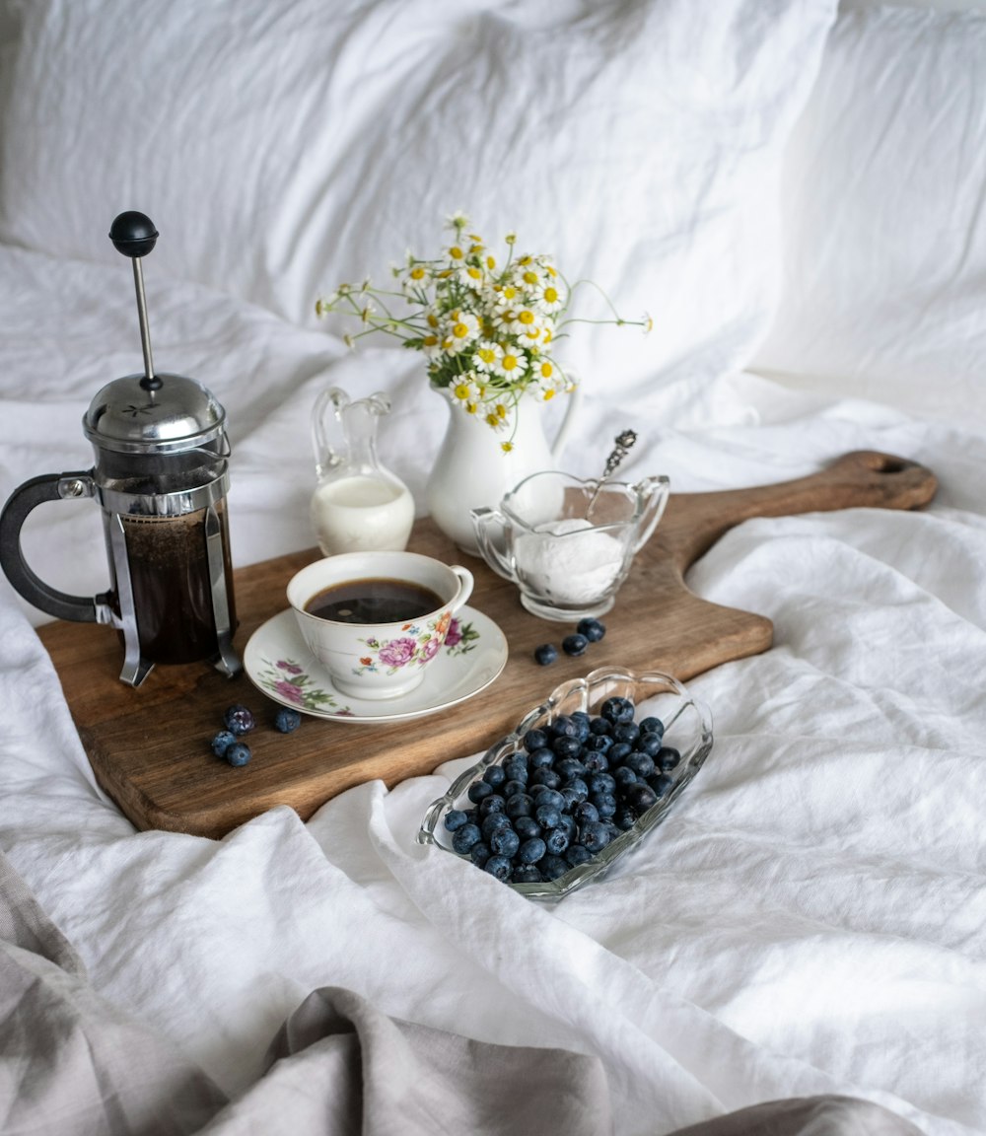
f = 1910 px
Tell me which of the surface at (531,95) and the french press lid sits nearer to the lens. french press lid
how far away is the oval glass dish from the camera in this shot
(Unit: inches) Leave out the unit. 43.1
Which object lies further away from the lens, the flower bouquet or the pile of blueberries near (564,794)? flower bouquet
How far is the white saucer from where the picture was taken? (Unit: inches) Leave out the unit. 42.4
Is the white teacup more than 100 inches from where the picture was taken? no
